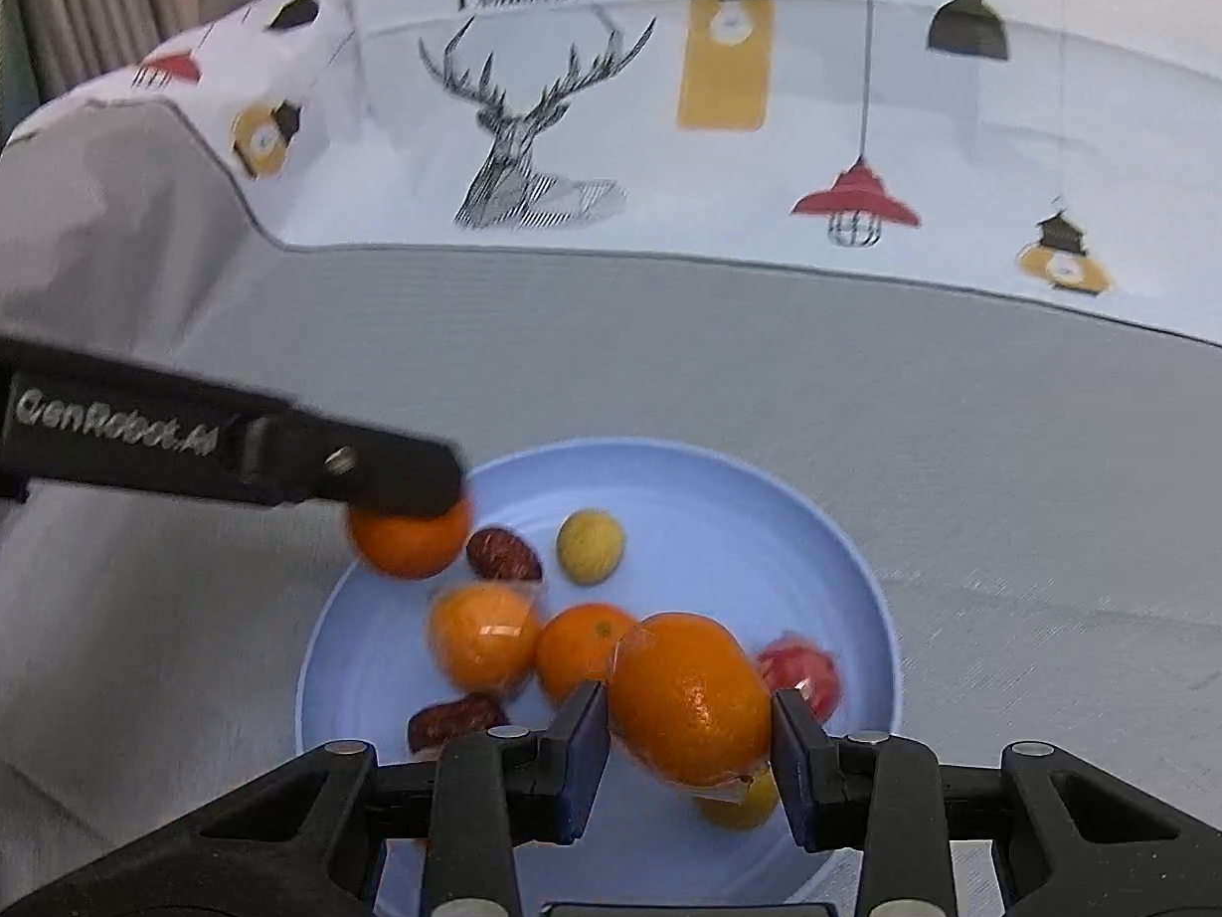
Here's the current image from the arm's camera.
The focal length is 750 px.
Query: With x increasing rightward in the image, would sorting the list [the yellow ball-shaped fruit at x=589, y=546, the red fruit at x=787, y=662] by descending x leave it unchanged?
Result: No
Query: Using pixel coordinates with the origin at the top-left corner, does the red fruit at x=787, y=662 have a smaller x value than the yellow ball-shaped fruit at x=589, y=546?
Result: No
